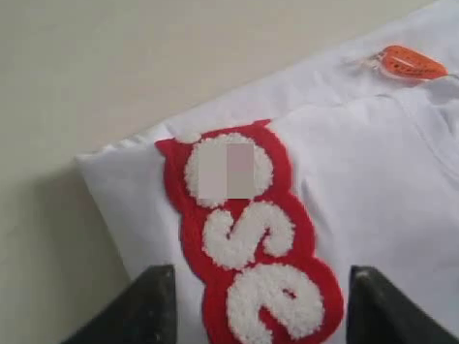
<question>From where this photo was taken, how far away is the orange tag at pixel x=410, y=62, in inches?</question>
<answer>about 14.1 in</answer>
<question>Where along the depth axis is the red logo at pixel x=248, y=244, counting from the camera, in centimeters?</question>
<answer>about 24.4 cm</answer>
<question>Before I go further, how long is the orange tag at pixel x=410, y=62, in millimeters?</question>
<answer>about 51 mm</answer>
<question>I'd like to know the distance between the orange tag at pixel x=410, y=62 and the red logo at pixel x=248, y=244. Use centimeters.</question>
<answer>about 20.3 cm</answer>
